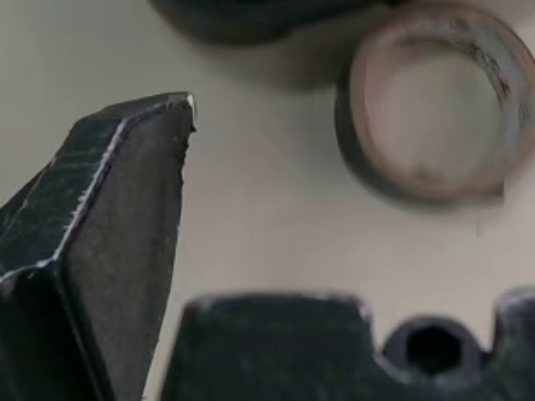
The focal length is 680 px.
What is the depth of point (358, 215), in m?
0.16
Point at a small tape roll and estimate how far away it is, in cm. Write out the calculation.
Pixel: (463, 30)
Opposite edges: (441, 4), (441, 203)
Span in the image = 203 − 4 = 199 px
Physical span ≈ 5.0 cm
Depth = focal length × physical span ÷ span in the image = 680 × 5.0 ÷ 199 = 17.1 cm
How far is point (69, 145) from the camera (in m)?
0.07
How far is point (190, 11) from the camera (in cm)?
14.1
